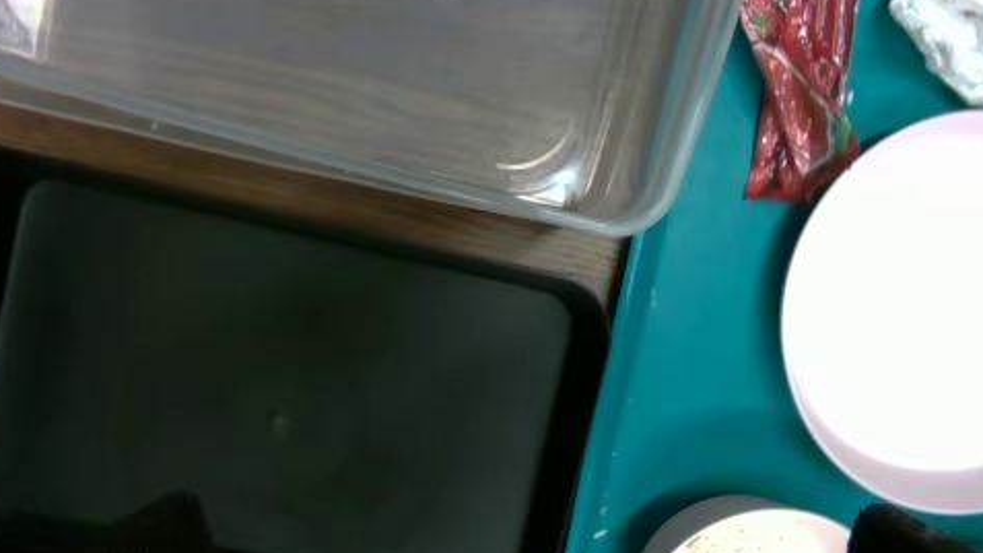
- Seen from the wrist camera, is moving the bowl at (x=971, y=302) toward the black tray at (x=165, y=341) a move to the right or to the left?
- left
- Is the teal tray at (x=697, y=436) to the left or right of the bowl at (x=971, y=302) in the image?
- left
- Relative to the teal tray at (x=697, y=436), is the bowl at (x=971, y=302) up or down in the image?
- up
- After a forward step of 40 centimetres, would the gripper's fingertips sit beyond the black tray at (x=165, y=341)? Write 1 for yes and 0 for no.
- 1
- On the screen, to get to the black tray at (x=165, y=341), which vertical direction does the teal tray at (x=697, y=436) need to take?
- up
